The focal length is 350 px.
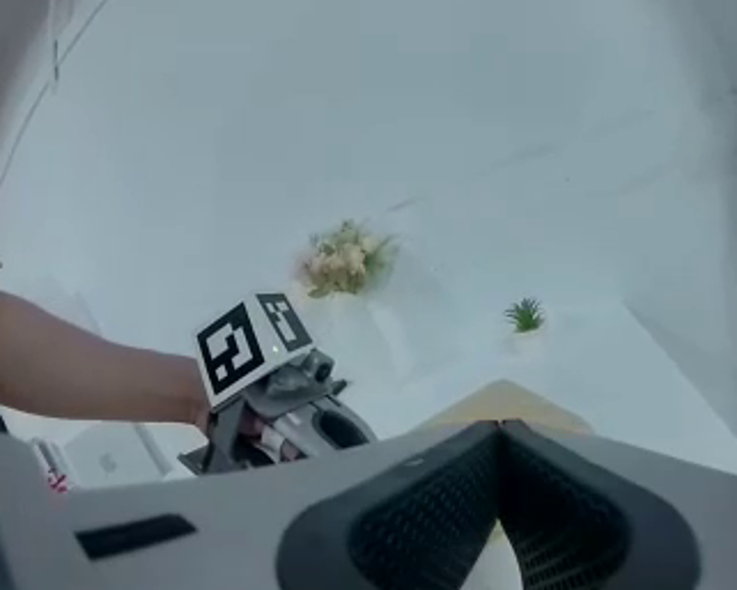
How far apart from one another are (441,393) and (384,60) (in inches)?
24.09

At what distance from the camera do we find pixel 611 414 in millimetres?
297

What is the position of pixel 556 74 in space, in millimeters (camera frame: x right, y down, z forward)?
(296, -382, 458)

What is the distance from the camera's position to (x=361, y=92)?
625mm

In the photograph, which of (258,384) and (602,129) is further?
(602,129)

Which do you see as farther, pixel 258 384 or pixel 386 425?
pixel 386 425

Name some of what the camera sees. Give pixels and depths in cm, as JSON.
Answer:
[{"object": "book", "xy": [515, 402], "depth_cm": 33.6}]

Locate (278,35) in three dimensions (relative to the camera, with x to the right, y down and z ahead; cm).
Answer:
(-23.8, -54.9, 68.0)

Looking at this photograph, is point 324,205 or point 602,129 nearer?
point 602,129

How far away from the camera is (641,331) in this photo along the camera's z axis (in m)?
0.399

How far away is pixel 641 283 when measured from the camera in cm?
48.2

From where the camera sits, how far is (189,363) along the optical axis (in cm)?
31.5

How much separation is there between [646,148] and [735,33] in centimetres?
31.5

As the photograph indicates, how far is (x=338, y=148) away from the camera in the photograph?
673 mm

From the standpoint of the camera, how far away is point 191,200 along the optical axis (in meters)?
0.893

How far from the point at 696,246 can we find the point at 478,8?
1.994 ft

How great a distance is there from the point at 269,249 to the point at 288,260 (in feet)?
0.180

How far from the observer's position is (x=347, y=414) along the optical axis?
0.327 m
